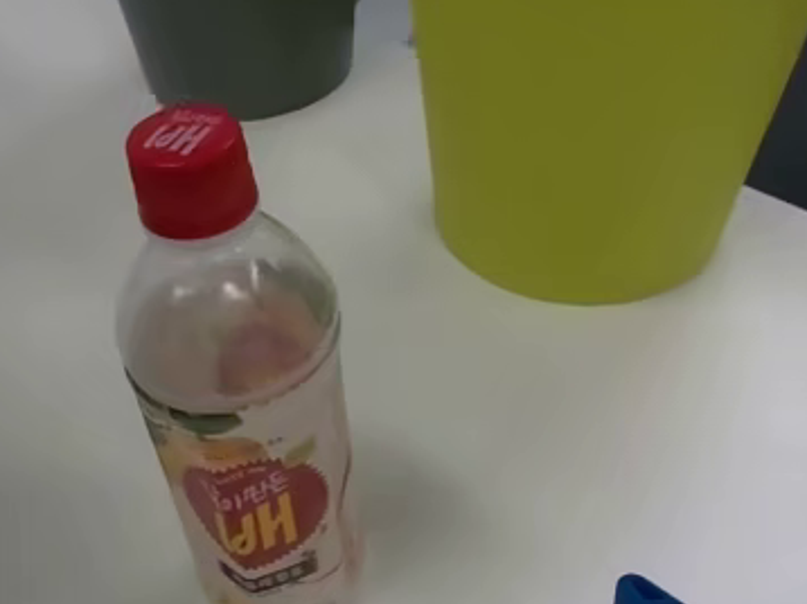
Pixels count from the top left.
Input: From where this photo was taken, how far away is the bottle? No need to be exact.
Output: 24 cm.
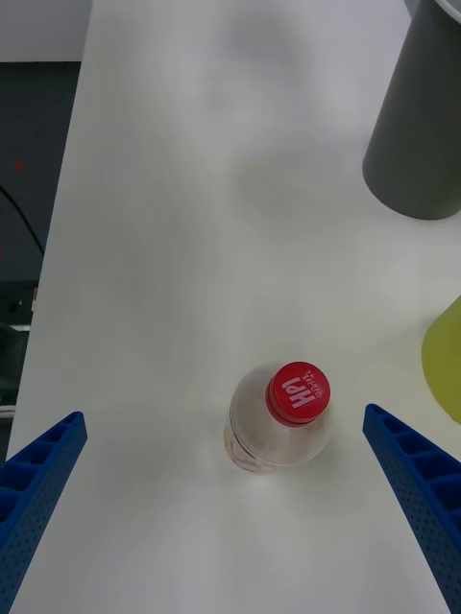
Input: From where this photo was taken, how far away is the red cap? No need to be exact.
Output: 19 cm.
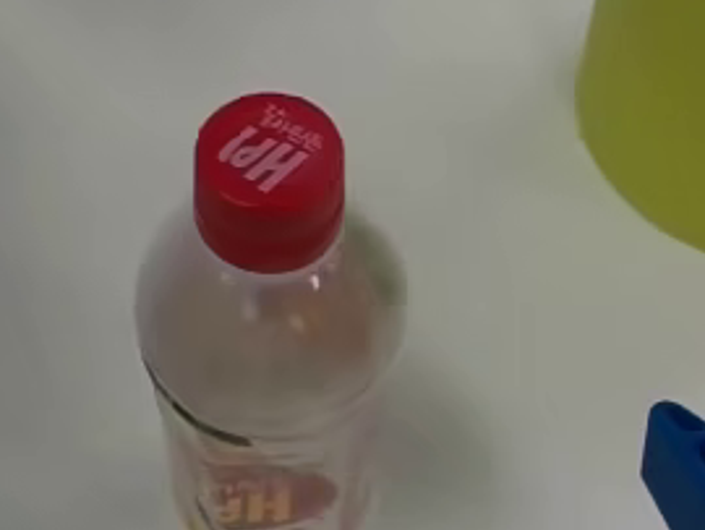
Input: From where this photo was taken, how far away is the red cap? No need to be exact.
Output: 20 cm.
